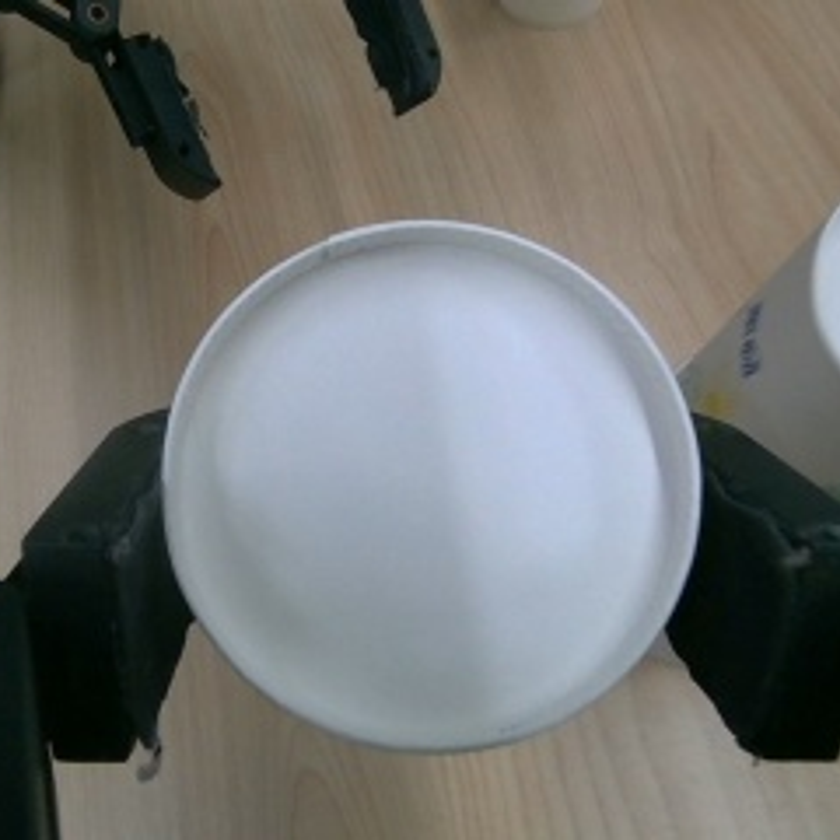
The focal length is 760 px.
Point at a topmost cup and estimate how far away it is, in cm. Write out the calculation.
Position in the image: (428, 509)
Endpoints: (166, 486), (698, 486)
Apparent span = 698 - 166 = 532 px
True span ≈ 5.4 cm
Distance from the camera = focal length · true span / apparent span = 760 · 5.4 / 532 = 7.7 cm
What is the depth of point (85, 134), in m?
0.386
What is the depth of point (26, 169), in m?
0.382
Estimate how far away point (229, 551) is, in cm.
7.9
